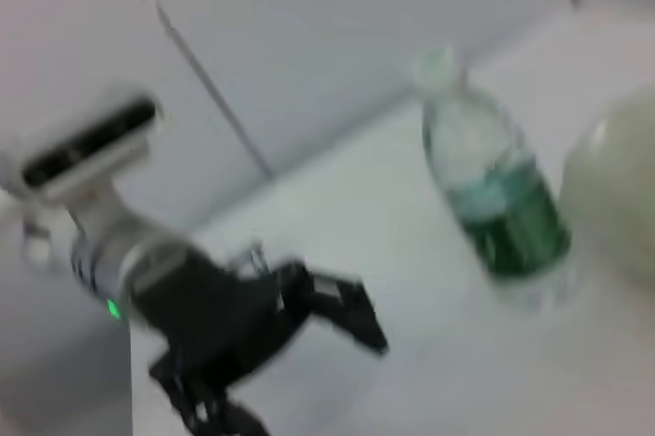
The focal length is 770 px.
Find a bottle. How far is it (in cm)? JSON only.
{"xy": [486, 173], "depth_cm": 43.4}
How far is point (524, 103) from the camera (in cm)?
71.6
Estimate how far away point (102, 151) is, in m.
0.389
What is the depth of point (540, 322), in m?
0.467
